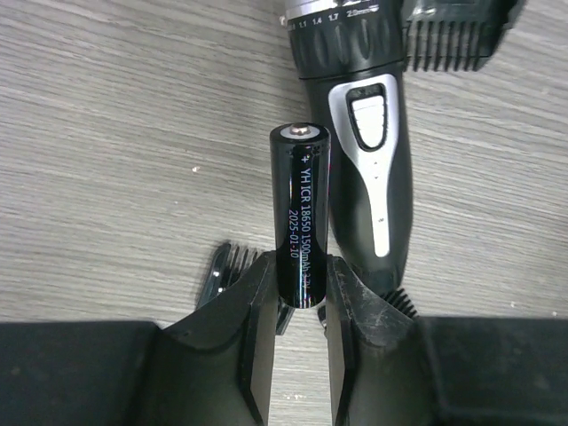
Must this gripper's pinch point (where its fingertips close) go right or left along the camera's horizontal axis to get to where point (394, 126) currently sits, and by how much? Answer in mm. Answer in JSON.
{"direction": "right", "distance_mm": 34}

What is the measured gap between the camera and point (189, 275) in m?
0.20

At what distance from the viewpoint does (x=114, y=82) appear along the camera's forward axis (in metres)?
0.16

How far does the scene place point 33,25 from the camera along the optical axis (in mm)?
148

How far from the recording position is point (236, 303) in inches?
3.68

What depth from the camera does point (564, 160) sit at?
7.53 inches

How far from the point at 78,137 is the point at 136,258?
62mm

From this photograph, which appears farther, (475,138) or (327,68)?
(475,138)

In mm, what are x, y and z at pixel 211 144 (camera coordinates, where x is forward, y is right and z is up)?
(171, -32, 30)

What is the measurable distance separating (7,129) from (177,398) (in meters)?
0.16

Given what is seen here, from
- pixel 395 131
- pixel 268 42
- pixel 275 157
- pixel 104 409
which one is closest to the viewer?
pixel 104 409

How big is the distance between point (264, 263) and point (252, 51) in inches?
3.46

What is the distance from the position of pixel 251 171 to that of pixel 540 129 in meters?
0.14

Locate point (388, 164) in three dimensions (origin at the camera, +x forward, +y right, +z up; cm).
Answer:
(14.1, 3.9, 1.8)

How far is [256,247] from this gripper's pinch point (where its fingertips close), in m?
0.05

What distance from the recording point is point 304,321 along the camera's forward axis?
217mm

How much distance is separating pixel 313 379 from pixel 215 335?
0.618ft

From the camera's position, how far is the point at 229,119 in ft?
0.55

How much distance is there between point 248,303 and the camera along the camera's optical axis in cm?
9.3

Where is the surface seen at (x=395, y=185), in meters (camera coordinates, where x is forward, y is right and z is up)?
(0.146, 0.043, 0.010)

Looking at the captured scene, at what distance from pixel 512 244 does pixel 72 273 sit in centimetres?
23.3

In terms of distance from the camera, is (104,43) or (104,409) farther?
(104,43)

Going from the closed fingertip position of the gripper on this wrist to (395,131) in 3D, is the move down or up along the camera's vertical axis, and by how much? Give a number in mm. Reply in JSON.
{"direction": "up", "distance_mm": 48}

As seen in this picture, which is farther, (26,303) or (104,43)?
(26,303)

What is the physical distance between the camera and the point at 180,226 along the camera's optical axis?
0.19 metres

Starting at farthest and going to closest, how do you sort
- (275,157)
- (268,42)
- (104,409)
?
(268,42) → (275,157) → (104,409)

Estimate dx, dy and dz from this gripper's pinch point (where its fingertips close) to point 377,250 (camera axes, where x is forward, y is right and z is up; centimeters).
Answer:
(1.3, 3.5, 0.2)
